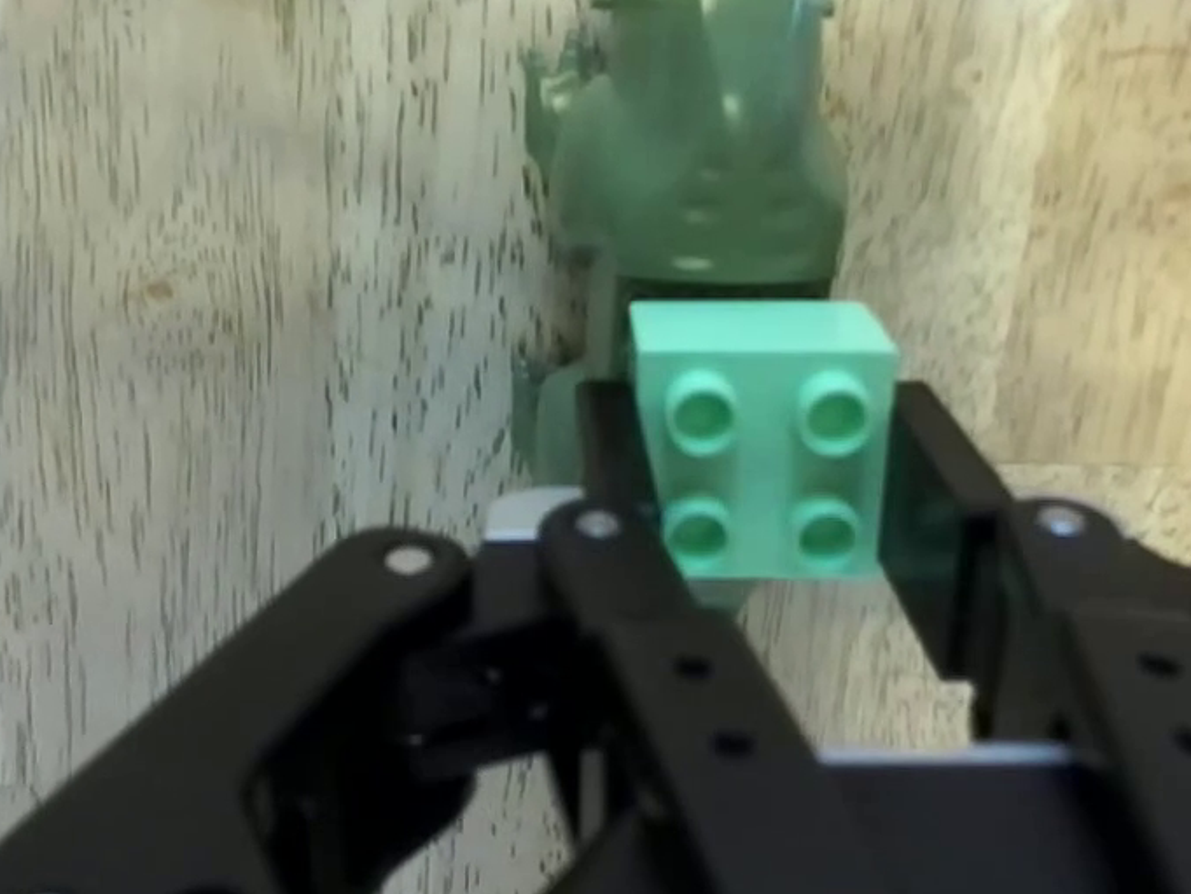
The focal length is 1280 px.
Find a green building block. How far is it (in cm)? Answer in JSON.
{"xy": [763, 443], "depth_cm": 15.9}
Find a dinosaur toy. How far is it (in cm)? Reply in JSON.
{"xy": [721, 56], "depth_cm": 16.9}
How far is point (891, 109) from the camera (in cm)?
22.8
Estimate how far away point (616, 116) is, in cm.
18.1
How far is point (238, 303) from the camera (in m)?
0.226
